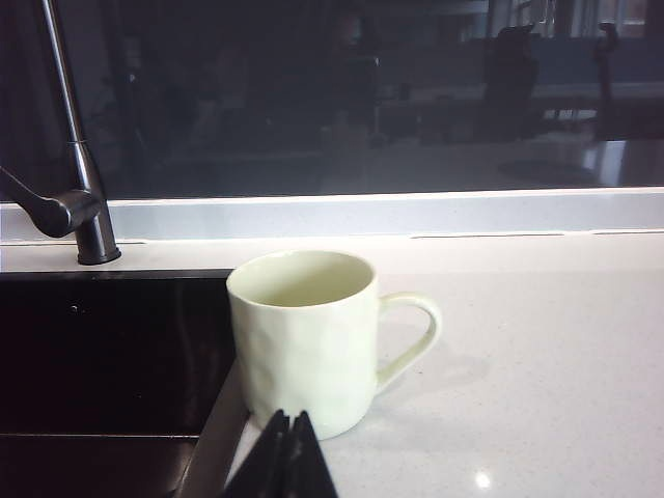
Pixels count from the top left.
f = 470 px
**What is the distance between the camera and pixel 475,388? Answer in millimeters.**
318 millimeters

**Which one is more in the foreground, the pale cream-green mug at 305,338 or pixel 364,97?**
The pale cream-green mug at 305,338

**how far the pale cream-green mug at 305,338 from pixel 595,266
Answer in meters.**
0.385 meters

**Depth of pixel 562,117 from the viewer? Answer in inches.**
23.1 inches

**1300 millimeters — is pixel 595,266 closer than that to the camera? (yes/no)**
Yes

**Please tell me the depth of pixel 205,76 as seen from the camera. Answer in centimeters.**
58.1 centimeters

